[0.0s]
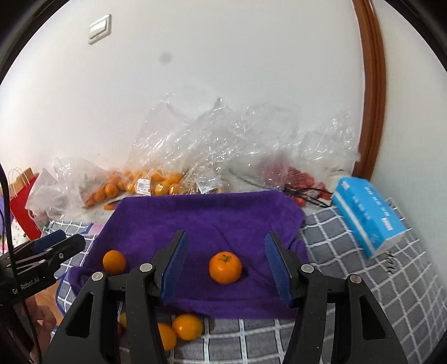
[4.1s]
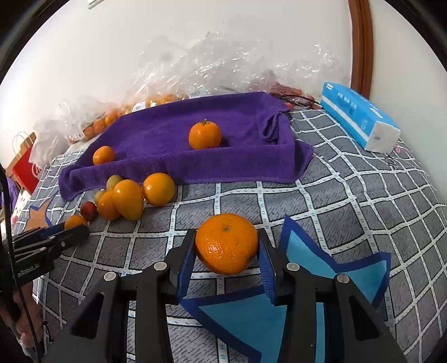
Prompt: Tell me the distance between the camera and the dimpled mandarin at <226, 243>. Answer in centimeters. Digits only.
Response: 9.5

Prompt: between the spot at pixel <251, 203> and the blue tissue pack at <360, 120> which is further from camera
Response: blue tissue pack at <360, 120>

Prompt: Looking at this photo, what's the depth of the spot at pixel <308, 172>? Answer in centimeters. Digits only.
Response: 17.4

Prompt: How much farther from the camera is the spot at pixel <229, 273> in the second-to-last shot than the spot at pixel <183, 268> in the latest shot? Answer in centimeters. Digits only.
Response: 11.7

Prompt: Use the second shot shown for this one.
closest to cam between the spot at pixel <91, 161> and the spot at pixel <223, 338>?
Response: spot at pixel <223, 338>

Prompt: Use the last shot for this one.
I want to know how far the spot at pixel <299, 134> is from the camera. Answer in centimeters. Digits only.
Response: 23.8

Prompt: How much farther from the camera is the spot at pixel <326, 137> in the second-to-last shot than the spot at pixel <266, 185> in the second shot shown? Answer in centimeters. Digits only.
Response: 18.4

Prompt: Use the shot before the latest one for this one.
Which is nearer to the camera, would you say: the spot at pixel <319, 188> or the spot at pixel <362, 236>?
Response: spot at pixel <362, 236>

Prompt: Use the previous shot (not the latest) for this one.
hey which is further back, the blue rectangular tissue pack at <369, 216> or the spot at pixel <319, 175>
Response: spot at pixel <319, 175>

